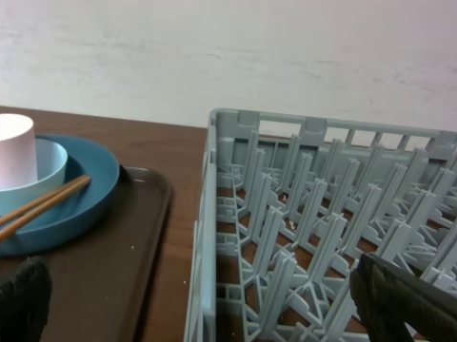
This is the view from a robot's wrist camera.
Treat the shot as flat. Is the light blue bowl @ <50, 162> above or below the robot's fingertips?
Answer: above
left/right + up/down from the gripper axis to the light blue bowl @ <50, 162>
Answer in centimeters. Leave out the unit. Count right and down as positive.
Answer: (-18.4, 8.1)
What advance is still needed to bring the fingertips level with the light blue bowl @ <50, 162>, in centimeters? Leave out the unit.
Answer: 28.0
